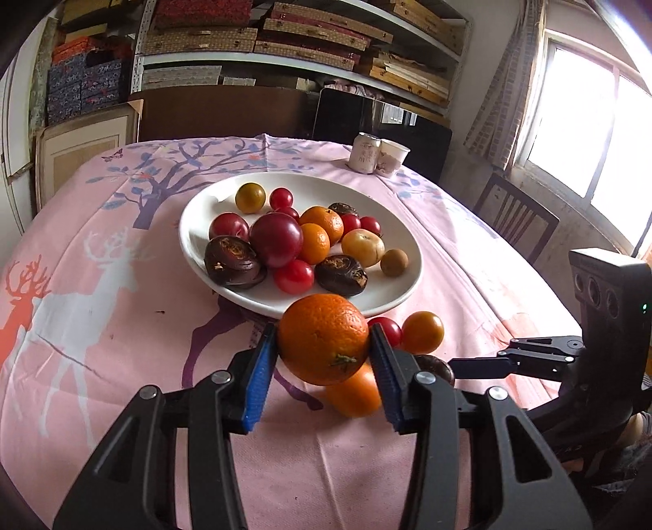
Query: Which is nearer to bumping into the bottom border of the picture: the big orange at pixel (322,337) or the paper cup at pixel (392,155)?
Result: The big orange
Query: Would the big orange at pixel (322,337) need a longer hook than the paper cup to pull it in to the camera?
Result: No
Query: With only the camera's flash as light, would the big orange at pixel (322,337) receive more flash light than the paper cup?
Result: Yes
